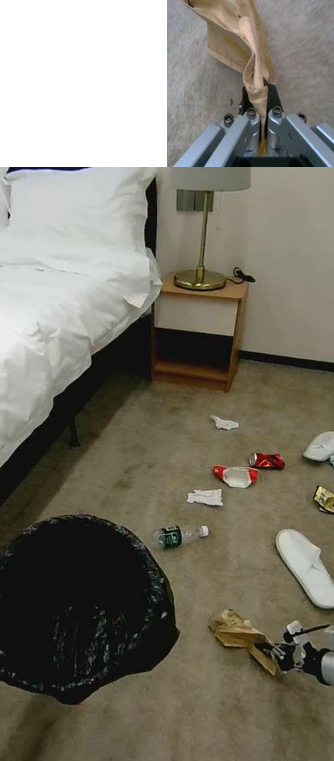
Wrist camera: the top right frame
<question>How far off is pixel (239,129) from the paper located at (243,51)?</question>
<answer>Approximately 7.5cm</answer>
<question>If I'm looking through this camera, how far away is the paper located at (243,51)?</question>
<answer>Approximately 12.8cm</answer>
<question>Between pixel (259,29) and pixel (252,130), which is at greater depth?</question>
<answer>Pixel (259,29)</answer>
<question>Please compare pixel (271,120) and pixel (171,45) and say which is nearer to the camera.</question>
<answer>Pixel (271,120)</answer>
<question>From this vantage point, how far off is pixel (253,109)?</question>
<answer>Approximately 9.6cm</answer>
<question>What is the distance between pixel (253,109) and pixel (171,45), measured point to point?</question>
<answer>Approximately 18.3cm</answer>
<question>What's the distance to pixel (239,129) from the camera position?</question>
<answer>Approximately 7.2cm</answer>
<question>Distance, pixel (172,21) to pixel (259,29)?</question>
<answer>Approximately 17.2cm</answer>
